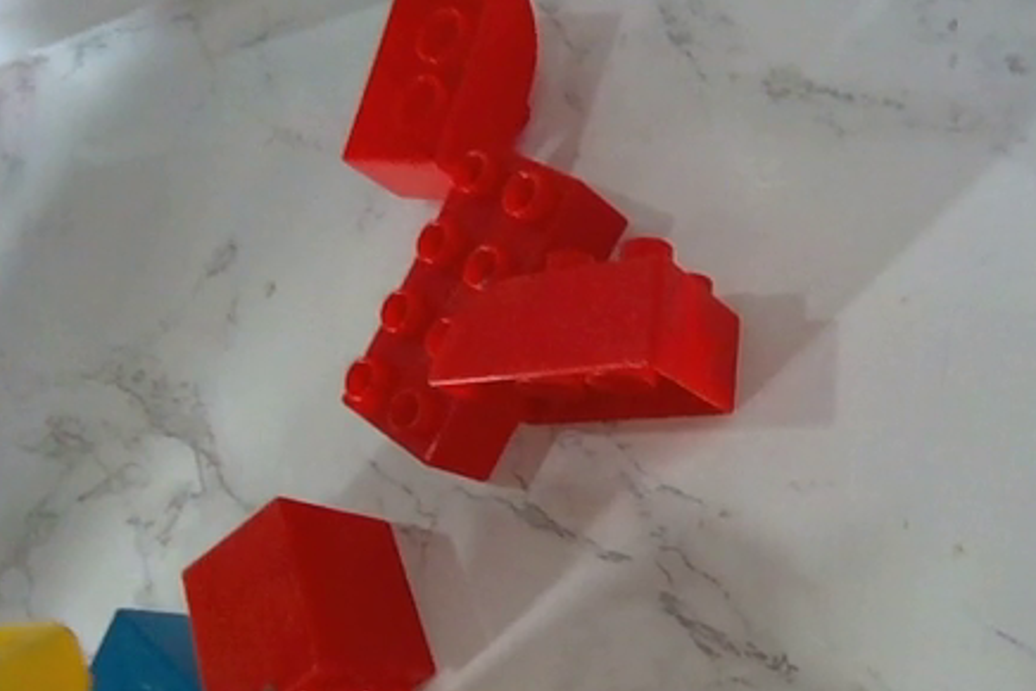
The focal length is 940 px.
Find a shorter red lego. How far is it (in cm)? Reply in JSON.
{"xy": [450, 79], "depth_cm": 20.3}
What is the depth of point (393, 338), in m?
0.196
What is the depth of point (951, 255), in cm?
16.0
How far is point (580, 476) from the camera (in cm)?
18.9
